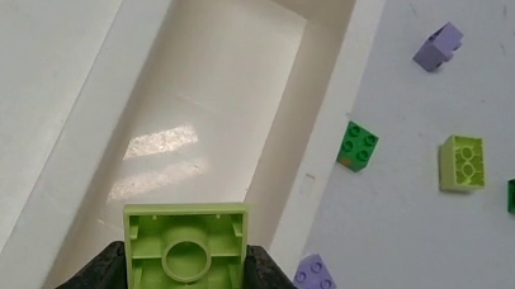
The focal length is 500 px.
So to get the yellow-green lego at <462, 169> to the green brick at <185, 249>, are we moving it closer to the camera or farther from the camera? closer
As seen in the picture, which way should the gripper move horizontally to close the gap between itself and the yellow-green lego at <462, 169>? right
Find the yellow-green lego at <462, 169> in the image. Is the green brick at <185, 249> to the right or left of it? left
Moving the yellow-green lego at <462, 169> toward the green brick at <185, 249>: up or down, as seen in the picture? down
